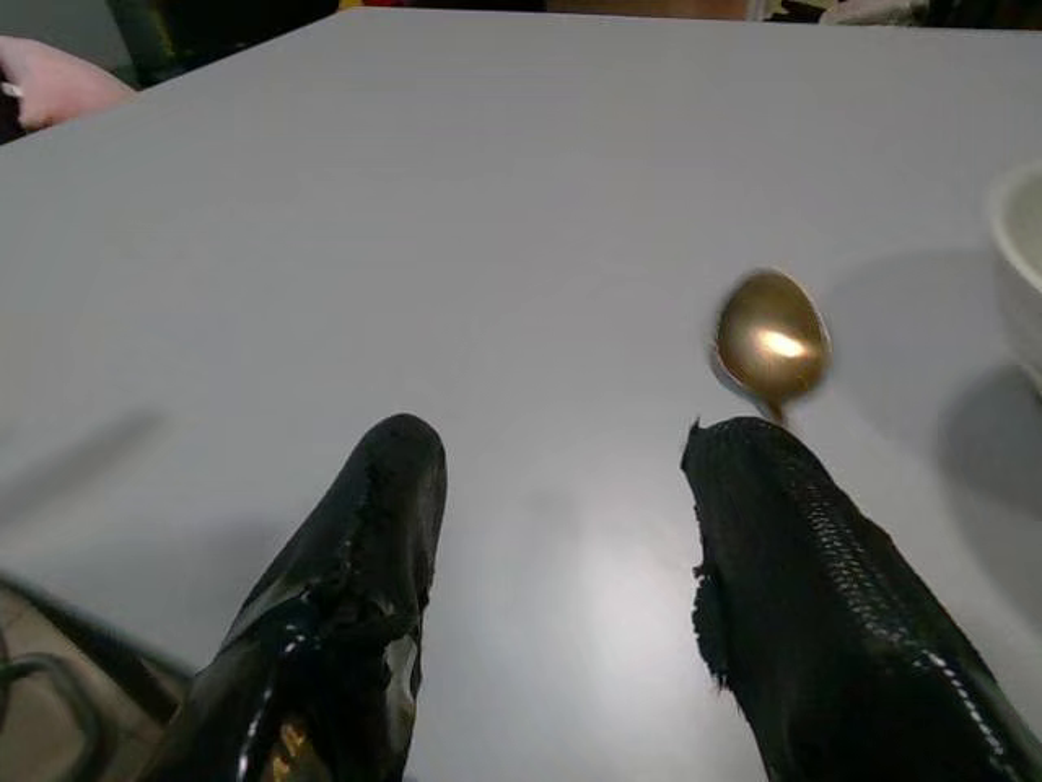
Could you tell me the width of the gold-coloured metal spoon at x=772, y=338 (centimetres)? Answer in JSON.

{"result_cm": 4.4}

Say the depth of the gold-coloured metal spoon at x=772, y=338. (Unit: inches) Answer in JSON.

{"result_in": 8.8}

